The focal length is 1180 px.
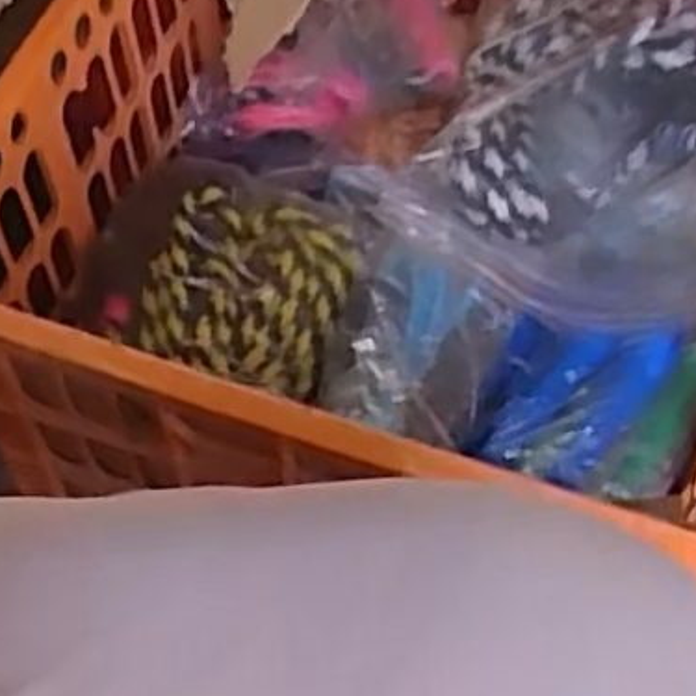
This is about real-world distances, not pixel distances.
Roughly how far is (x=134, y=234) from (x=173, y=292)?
3.41 inches

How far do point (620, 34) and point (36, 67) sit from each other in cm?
32.3

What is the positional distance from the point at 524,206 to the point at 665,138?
85 mm

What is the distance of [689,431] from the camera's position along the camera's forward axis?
641 mm

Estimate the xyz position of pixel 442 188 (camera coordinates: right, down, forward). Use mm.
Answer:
(48, -83, 643)

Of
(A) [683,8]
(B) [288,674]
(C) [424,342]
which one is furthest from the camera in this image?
(A) [683,8]

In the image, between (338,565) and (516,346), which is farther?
(516,346)

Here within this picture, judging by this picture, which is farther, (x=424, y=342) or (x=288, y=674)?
(x=424, y=342)

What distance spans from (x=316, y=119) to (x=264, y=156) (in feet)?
0.15

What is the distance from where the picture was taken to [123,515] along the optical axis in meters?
0.27

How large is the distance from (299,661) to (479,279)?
0.42 m

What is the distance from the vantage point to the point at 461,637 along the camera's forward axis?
0.696 feet

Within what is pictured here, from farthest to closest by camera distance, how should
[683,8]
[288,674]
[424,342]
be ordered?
1. [683,8]
2. [424,342]
3. [288,674]

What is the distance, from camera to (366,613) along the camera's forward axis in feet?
0.72

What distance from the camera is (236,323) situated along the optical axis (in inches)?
25.03

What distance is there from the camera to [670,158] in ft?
2.20

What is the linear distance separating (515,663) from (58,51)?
1.542 feet

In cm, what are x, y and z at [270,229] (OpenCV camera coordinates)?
(-4.6, -6.7, 68.1)

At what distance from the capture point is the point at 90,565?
251 mm

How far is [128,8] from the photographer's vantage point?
2.157 feet

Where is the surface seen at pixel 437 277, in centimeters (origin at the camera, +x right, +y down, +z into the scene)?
(4.5, -3.5, 62.4)

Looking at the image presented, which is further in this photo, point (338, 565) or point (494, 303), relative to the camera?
point (494, 303)

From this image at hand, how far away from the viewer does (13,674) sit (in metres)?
0.23
